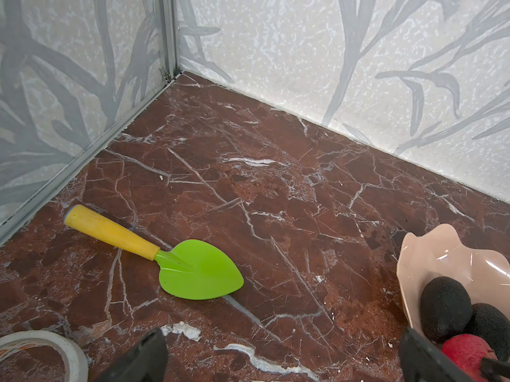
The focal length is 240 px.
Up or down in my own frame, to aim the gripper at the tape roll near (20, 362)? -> down
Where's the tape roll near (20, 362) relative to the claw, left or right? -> left
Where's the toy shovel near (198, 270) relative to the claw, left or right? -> left
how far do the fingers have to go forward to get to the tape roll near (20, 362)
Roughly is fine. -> 7 cm
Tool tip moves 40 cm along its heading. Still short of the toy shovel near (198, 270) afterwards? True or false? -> false
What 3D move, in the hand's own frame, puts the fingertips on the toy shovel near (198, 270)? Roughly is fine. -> left: 10 cm; down: 11 cm; forward: 17 cm
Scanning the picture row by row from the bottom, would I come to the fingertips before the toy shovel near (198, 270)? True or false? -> true
